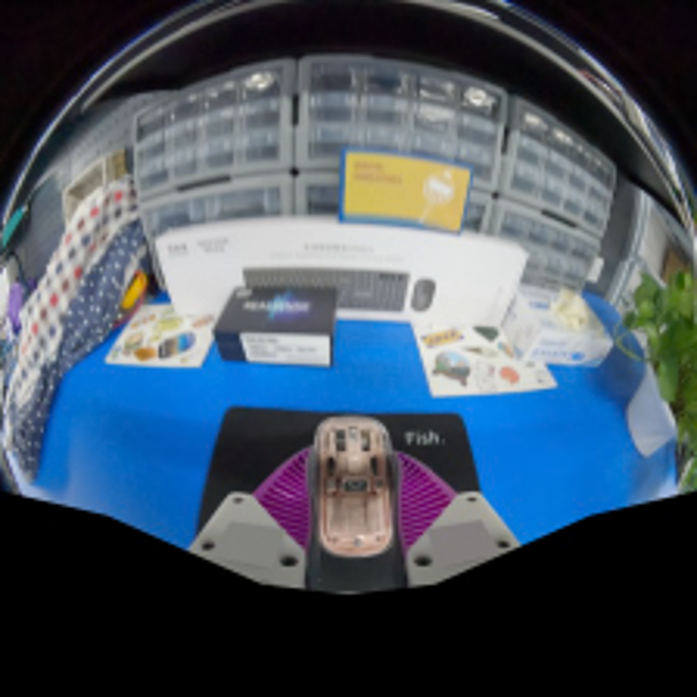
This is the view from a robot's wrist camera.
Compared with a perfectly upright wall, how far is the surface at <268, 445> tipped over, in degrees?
About 89°.
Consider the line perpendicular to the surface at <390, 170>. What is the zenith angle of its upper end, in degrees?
About 88°.
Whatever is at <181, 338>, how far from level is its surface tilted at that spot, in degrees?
About 1°.
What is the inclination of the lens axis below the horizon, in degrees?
About 44°.
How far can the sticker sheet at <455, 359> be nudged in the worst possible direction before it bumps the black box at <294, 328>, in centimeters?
About 11.3 centimetres.
